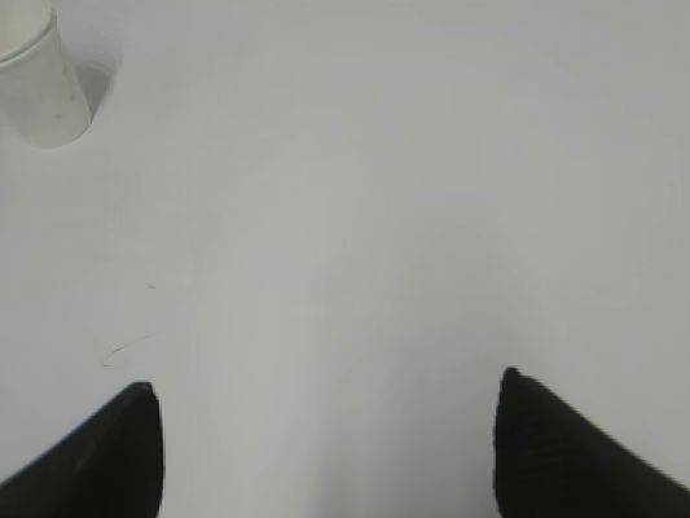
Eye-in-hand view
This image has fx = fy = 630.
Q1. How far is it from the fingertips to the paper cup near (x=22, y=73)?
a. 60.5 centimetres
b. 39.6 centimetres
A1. b

